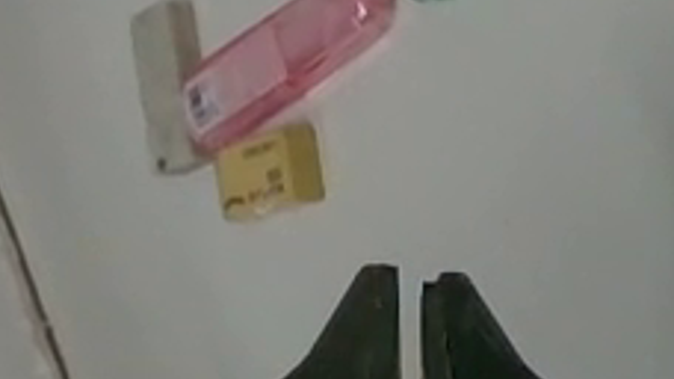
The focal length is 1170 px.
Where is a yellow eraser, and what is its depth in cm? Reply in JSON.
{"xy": [273, 170], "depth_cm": 33.3}
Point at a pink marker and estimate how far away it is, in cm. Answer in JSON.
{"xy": [338, 16], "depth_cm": 32.1}
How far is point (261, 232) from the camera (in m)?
0.353
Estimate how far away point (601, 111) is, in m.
0.276
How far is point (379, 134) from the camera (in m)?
0.323
